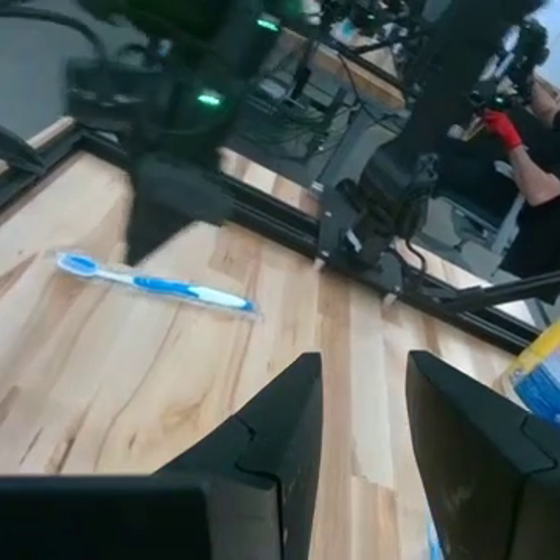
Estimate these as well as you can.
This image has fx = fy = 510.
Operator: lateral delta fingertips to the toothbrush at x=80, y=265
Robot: Left: 8.9 in
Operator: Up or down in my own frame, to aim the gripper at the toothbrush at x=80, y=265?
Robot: Down
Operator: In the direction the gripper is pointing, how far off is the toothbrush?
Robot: 12.8 in
